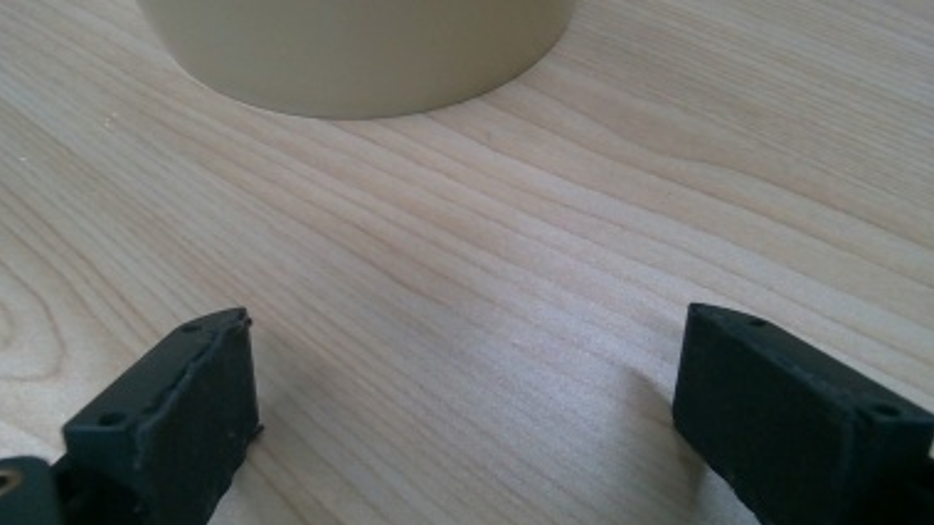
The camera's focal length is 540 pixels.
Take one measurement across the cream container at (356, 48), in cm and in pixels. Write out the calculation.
Physical span ~ 9.8 cm
Edges: (176, 60), (538, 60)
Span in pixels = 538 - 176 = 362 px
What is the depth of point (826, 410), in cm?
6.2
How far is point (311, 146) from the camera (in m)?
0.134
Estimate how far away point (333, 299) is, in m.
0.113
